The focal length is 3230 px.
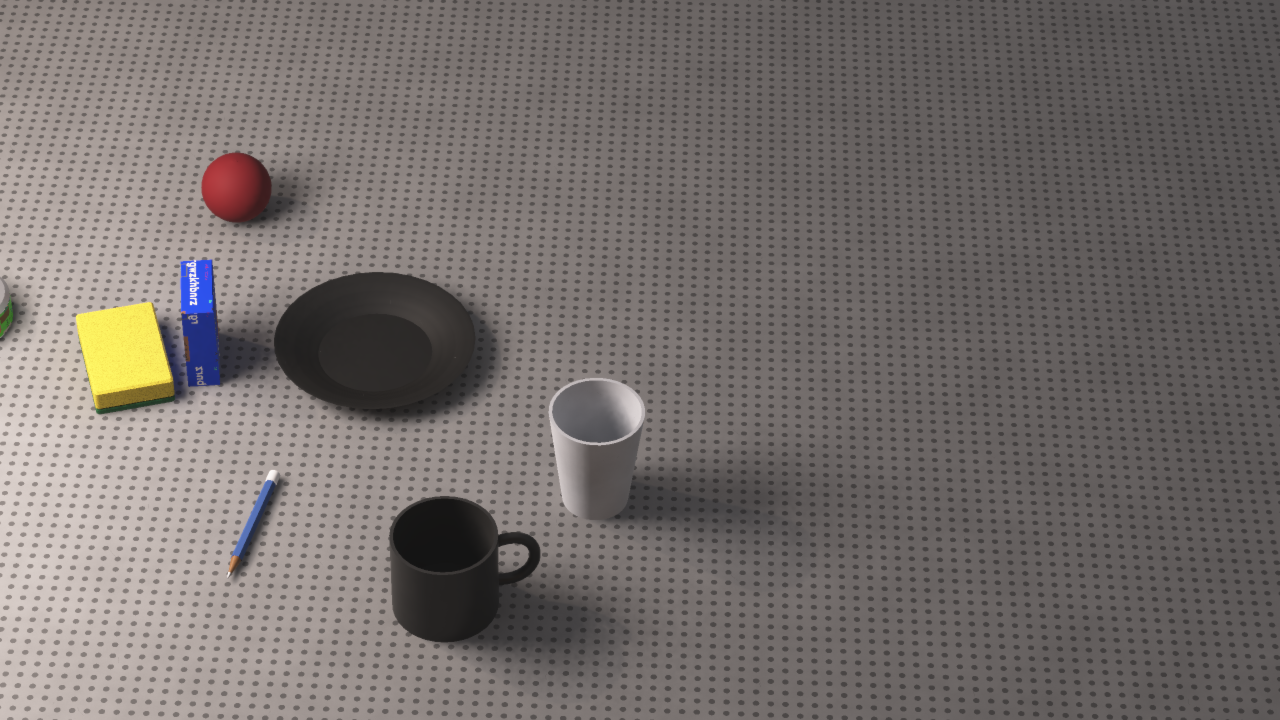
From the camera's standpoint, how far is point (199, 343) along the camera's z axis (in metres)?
2.897

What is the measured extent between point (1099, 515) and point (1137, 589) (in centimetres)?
9.1

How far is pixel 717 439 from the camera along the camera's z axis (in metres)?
2.901

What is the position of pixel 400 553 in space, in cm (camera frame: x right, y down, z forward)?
(-20.2, 16.4, 273.4)

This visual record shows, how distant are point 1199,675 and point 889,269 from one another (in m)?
0.555

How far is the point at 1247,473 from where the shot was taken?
288.6 cm

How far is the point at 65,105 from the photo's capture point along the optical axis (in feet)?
10.571

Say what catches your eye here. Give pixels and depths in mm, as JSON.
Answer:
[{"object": "mug", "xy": [450, 567], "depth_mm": 2774}, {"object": "box", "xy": [200, 323], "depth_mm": 2881}]

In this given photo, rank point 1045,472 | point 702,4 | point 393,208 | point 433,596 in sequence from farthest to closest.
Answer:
point 702,4
point 393,208
point 1045,472
point 433,596

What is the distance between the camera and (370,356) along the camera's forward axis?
2.963 metres

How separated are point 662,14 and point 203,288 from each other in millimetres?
684

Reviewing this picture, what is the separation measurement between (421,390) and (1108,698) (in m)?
0.678

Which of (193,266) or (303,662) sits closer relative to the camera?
(303,662)

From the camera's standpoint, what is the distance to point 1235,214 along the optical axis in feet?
10.314

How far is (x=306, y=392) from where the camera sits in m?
2.902

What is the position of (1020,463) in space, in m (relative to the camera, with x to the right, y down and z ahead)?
(0.340, 0.092, 2.888)

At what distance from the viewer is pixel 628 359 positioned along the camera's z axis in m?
2.974

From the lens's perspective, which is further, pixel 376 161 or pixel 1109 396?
pixel 376 161
